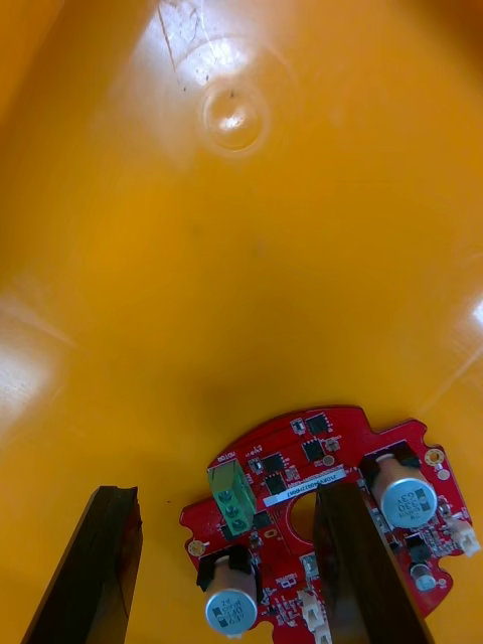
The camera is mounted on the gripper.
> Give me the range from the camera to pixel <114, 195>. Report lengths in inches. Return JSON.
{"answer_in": 4.1}
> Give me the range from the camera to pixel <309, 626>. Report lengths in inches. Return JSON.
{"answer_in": 5.0}
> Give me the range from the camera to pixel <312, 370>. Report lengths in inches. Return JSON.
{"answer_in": 4.8}
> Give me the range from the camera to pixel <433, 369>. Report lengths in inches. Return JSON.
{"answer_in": 4.8}
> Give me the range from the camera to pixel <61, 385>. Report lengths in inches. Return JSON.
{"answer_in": 4.7}
